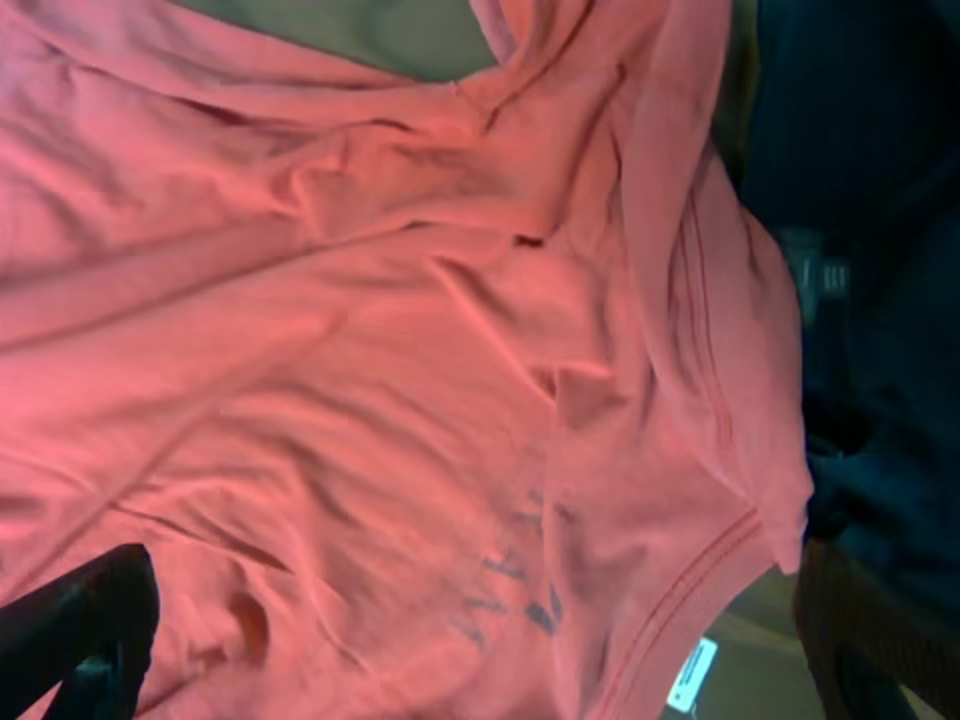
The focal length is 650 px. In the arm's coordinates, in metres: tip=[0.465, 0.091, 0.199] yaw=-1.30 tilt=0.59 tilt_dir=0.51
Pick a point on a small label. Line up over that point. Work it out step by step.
Small label: at (697, 669)
Where the gripper would land: (542, 499)
Error right in the image ~ 0.066 m
Error up in the image ~ -0.071 m
Image right, in the arm's axes = (cos(yaw), sin(yaw)) = (cos(-1.30), sin(-1.30)) = (0.267, -0.964)
Image up, in the arm's axes = (-sin(yaw), cos(yaw)) = (0.964, 0.267)
Move = error right * image right + error up * image up = 0.066 * (0.267, -0.964) + (-0.071) * (0.964, 0.267) = (-0.051, -0.083) m
Target = tip + move = (0.465, 0.091) + (-0.051, -0.083) = (0.414, 0.008) m
Length of the move = sqrt((-0.051)**2 + (-0.083)**2) = 0.097 m
Lined up before the move (within 0.02 m)? 0.097 >= 0.02, so no
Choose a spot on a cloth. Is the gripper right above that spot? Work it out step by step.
Cloth: at (331, 327)
Where the gripper would land: (542, 499)
Error right in the image ~ -0.104 m
Error up in the image ~ 0.082 m
Image right, in the arm's axes = (cos(yaw), sin(yaw)) = (cos(-1.30), sin(-1.30)) = (0.267, -0.964)
Image up, in the arm's axes = (-sin(yaw), cos(yaw)) = (0.964, 0.267)
Move = error right * image right + error up * image up = -0.104 * (0.267, -0.964) + 0.082 * (0.964, 0.267) = (0.051, 0.122) m
Target = tip + move = (0.465, 0.091) + (0.051, 0.122) = (0.516, 0.213) m
Length of the move = sqrt(0.051**2 + 0.122**2) = 0.132 m
Lined up (within 0.02 m)? 0.132 >= 0.02, so no
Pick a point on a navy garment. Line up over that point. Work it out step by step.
Navy garment: at (931, 143)
Where the gripper would land: (542, 499)
Error right in the image ~ 0.141 m
Error up in the image ~ 0.130 m
Image right, in the arm's axes = (cos(yaw), sin(yaw)) = (cos(-1.30), sin(-1.30)) = (0.267, -0.964)
Image up, in the arm's axes = (-sin(yaw), cos(yaw)) = (0.964, 0.267)
Move = error right * image right + error up * image up = 0.141 * (0.267, -0.964) + 0.130 * (0.964, 0.267) = (0.163, -0.101) m
Target = tip + move = (0.465, 0.091) + (0.163, -0.101) = (0.628, -0.010) m
Length of the move = sqrt(0.163**2 + (-0.101)**2) = 0.192 m
Lined up before the move (within 0.02 m)? 0.192 >= 0.02, so no
